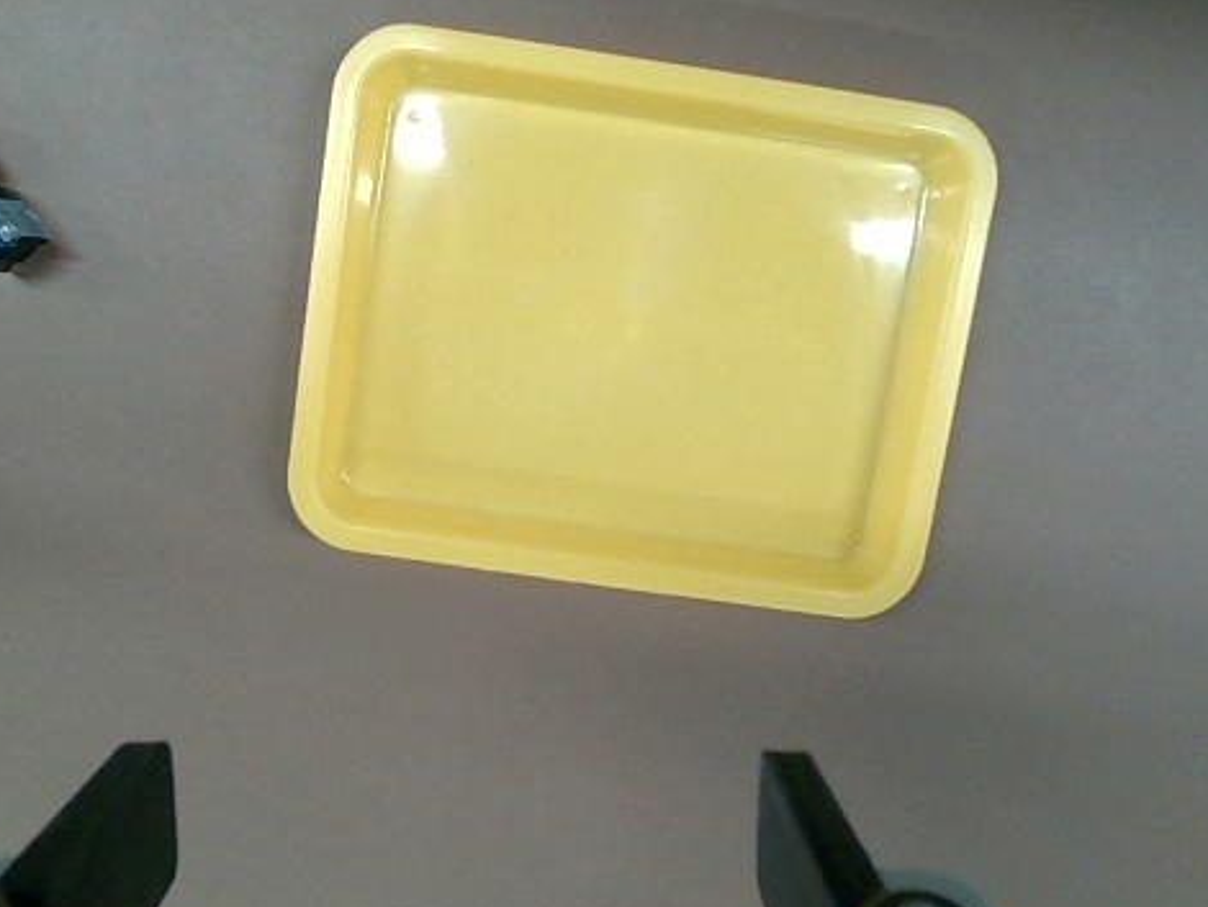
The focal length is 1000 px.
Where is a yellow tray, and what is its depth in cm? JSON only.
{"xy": [641, 309], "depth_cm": 52.9}
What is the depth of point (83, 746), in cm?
55.5
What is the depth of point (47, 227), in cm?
52.3
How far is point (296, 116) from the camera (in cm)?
51.6
